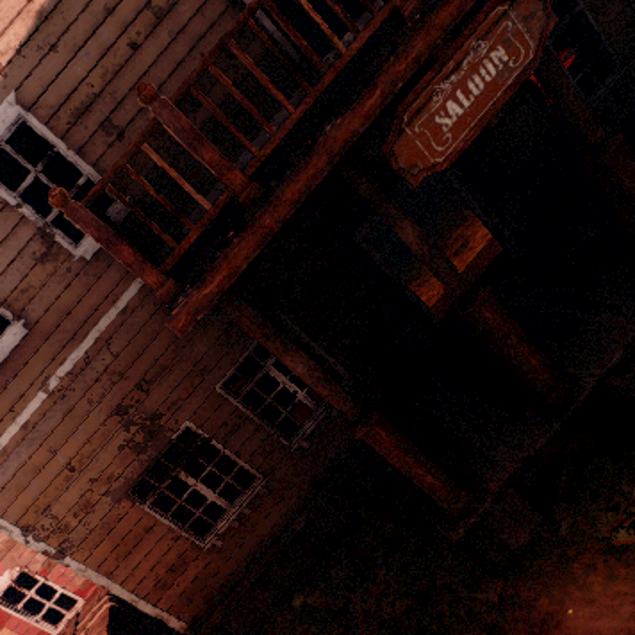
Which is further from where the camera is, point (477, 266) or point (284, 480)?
point (477, 266)

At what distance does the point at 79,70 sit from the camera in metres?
7.09

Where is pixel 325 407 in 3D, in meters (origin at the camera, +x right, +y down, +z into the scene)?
(0.12, 1.40, 8.43)

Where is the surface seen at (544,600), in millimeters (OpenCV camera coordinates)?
(2429, 3037, 5697)

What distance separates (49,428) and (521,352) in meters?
6.00

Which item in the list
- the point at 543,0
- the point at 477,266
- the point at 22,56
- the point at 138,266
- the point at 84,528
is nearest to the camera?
the point at 138,266

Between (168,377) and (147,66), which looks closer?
(147,66)

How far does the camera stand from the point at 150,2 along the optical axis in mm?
7224

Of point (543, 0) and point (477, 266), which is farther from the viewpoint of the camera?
point (477, 266)

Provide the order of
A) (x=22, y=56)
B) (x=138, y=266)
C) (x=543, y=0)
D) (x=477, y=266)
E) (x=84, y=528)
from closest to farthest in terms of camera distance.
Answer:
1. (x=138, y=266)
2. (x=543, y=0)
3. (x=22, y=56)
4. (x=84, y=528)
5. (x=477, y=266)

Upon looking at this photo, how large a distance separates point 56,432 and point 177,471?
171 centimetres

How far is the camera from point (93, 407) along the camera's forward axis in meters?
7.57

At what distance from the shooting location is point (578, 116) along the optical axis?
5.85 meters

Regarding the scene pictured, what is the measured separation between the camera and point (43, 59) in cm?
700

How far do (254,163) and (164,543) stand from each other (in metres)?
5.95

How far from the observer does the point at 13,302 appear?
718cm

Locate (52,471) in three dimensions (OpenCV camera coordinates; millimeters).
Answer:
(-3594, 2137, 7536)

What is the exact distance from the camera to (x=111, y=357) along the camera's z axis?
756 cm

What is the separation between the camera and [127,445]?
777 centimetres

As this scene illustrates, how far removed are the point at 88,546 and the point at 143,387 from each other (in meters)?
2.47

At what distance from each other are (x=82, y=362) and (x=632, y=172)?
6.74m

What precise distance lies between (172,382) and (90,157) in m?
2.94

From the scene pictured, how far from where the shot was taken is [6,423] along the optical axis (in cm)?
732
